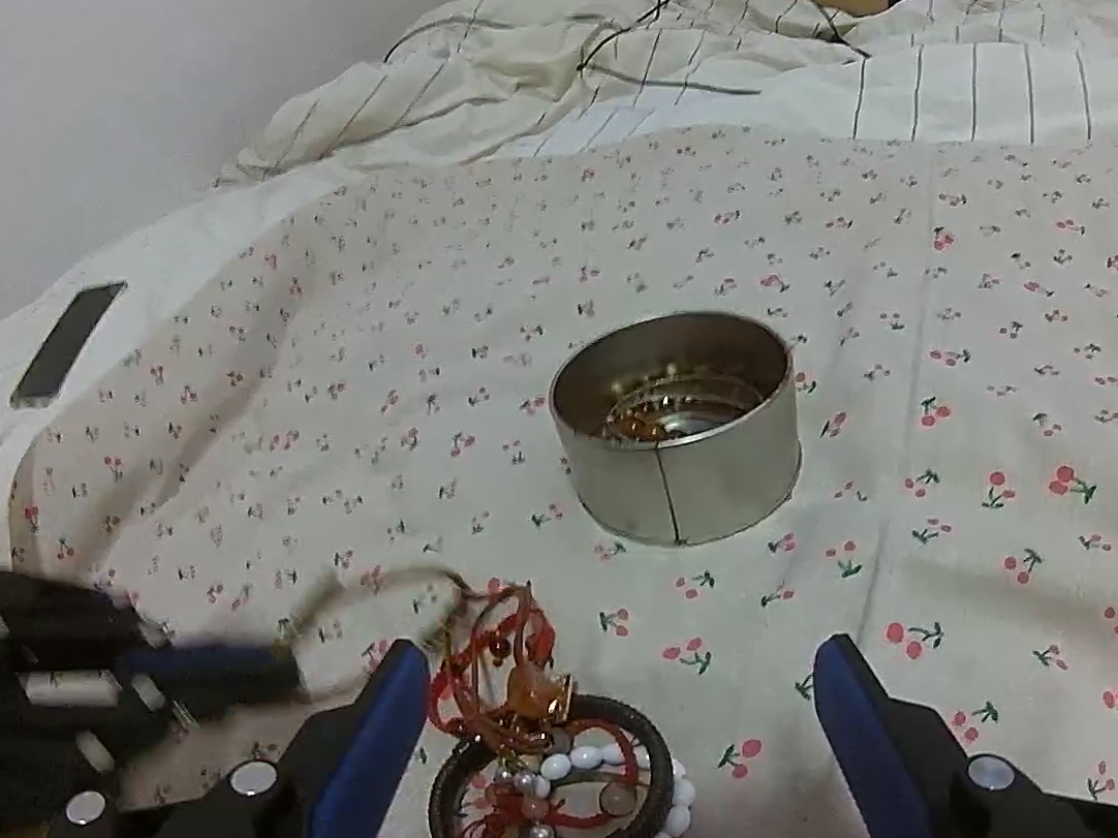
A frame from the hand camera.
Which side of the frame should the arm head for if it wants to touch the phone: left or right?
Left
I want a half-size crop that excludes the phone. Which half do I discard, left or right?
Left
